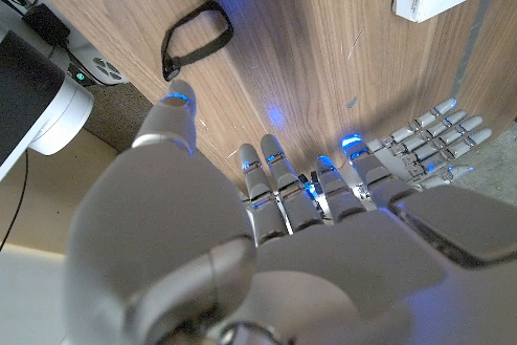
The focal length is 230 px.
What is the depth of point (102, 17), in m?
0.221
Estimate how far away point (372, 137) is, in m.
0.511
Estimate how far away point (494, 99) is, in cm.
55.2
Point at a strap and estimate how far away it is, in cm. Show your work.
Pixel: (173, 62)
Endpoints: (161, 58), (227, 16)
Size in the image = sqrt((227 - 161)^2 + (58 - 16)^2) = 78 px
Actual size: about 8.4 cm
Depth = focal length * actual size / size in the image = 230 * 8.4 / 78 = 24.8 cm
